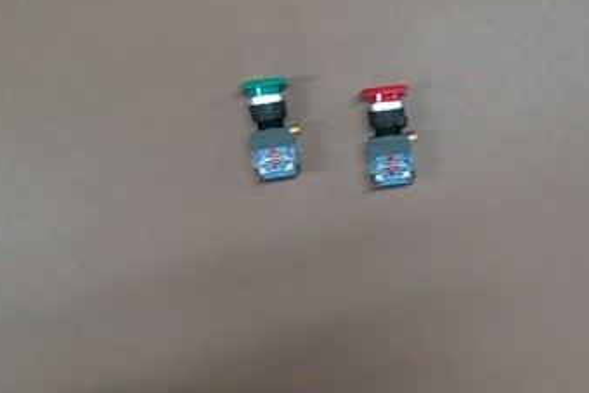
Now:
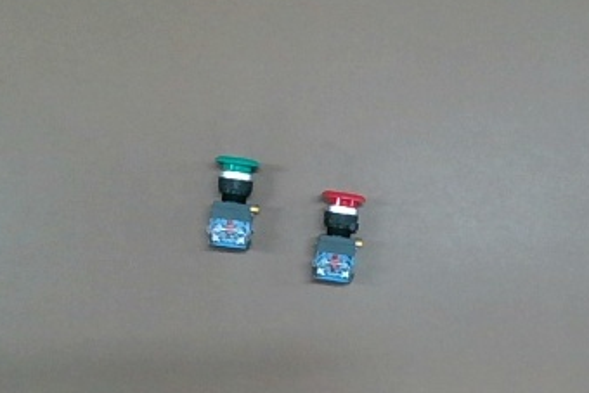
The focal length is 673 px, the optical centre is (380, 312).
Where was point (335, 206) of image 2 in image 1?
[377, 104]
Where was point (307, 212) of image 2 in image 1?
[350, 116]
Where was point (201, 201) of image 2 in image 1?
[238, 135]
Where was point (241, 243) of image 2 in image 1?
[290, 169]
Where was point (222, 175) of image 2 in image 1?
[252, 103]
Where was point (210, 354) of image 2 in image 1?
[290, 288]
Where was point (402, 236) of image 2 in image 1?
[456, 116]
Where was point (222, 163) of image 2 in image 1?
[248, 90]
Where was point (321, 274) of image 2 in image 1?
[380, 180]
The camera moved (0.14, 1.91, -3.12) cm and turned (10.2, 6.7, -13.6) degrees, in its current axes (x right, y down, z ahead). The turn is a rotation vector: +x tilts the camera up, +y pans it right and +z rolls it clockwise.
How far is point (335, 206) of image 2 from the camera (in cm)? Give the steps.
Match in image 1: (377, 104)
Lens distortion: small
With the camera's turn undone = (377, 104) rotated by (-10.2, -6.7, 13.6) degrees = (334, 224)
Disparity in y = 224 - 206 = 18 px
Pixels from centre = 224 - 312 = -88 px
Depth = (focal length * move down - pixels from centre * move ahead) / disparity = (673 * 1.91 - (-88) * (-3.12)) / 18 = (1285.43 - 274.56) / 18 = 1010.87 / 18 = 56.2 cm
